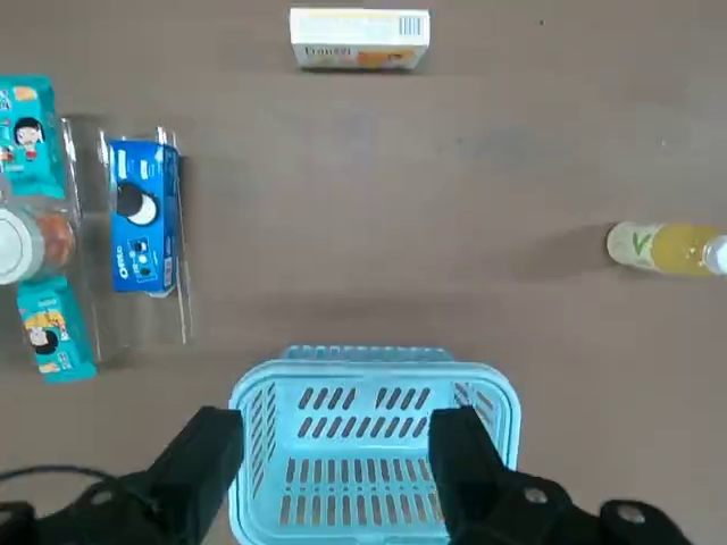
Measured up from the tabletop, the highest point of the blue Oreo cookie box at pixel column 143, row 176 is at 3.4 inches.
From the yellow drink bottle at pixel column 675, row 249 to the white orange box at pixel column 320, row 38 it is 18.7 inches.
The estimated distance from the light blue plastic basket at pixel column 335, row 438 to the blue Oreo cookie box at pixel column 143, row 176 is 17.6 inches.
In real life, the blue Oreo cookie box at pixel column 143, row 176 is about 6.8 inches long.
